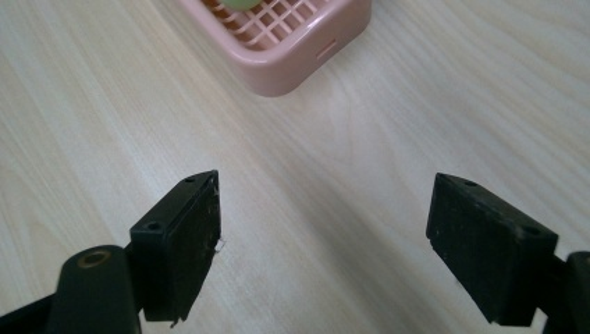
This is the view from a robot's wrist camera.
<question>How distant is point (299,91) from point (475,241)?
1) 2.7 centimeters 2) 24.6 centimeters 3) 5.7 centimeters 4) 11.8 centimeters</question>
<answer>4</answer>
<question>depth of point (375,209)
1) 15.3 centimeters 2) 10.4 centimeters</question>
<answer>1</answer>
<question>Farther one, point (439,244) or point (299,91)?
1) point (299,91) 2) point (439,244)</question>
<answer>1</answer>
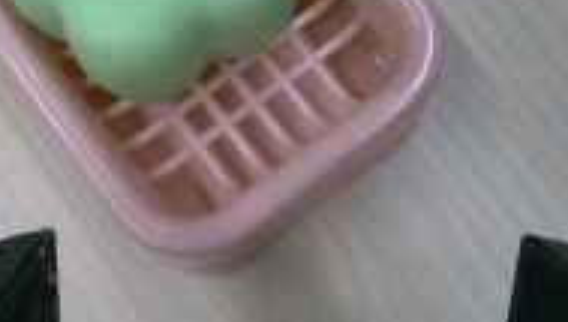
<question>How distant is point (238,76) from point (449,206)?
1) 3.2 centimeters 2) 6.3 centimeters</question>
<answer>2</answer>
<question>depth of point (380,191)
1) 31.9 centimeters 2) 17.2 centimeters</question>
<answer>2</answer>
<question>Farther one, point (323,109) or point (256,236)?
1) point (323,109) 2) point (256,236)</question>
<answer>1</answer>
